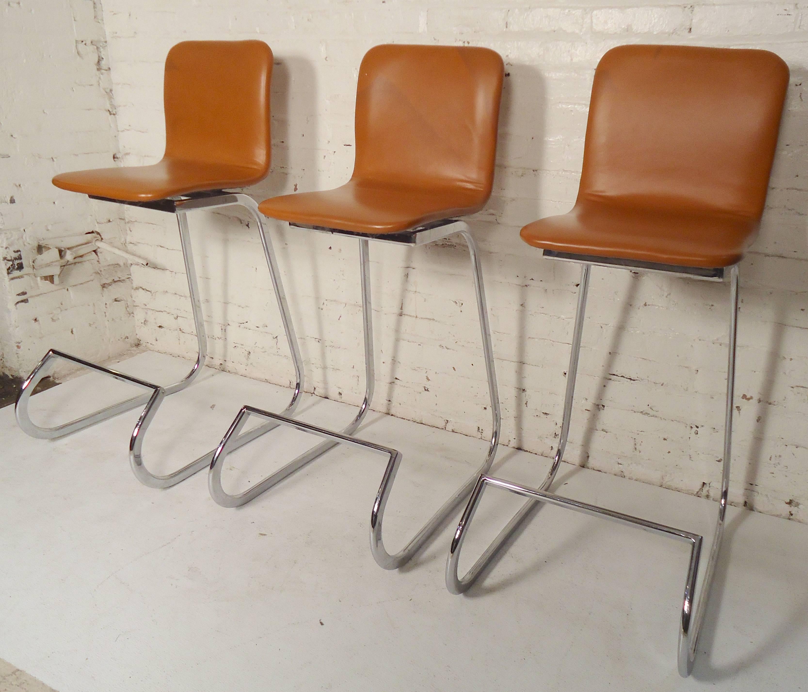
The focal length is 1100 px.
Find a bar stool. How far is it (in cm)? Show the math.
Pixel: (664, 225)
Edges: (679, 671), (698, 50)
Size in the image = √((698 - 679)² + (671 - 50)²) = 621 px
Physical size ≈ 103.2 cm
Distance = focal length · physical size / size in the image = 1100 · 103.2 / 621 = 182.8 cm
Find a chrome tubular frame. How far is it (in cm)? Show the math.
Pixel: (546, 496)
Edges: (676, 270), (679, 671)
Size in the image = √((679 - 676)² + (671 - 270)²) = 401 px
Physical size ≈ 65.5 cm
Distance = focal length · physical size / size in the image = 1100 · 65.5 / 401 = 179.7 cm
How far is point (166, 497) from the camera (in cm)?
210.6
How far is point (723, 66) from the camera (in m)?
1.81
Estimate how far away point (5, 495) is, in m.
2.10
